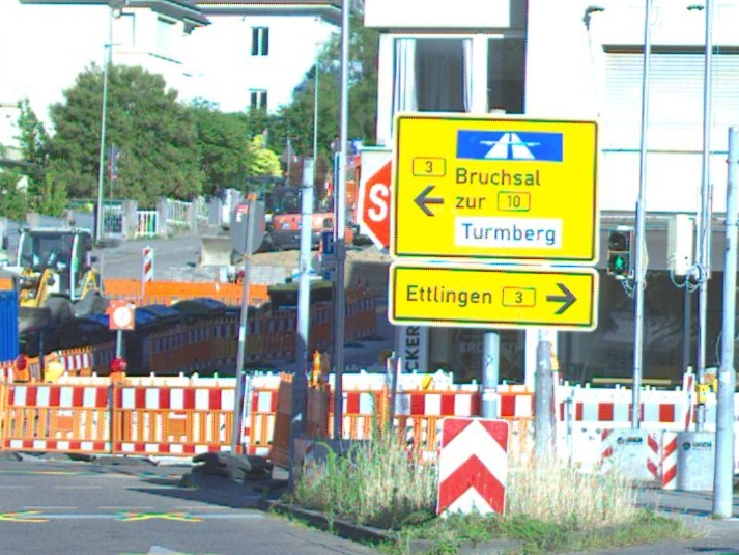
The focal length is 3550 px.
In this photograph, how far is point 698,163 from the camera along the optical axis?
162 feet

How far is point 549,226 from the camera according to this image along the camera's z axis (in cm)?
2914

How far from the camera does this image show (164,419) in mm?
46313

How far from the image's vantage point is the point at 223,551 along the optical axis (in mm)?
26306

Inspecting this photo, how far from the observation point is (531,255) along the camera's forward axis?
29107 millimetres

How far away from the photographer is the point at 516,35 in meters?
50.9

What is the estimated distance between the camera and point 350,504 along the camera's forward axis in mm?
30839

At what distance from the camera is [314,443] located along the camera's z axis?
3767 centimetres
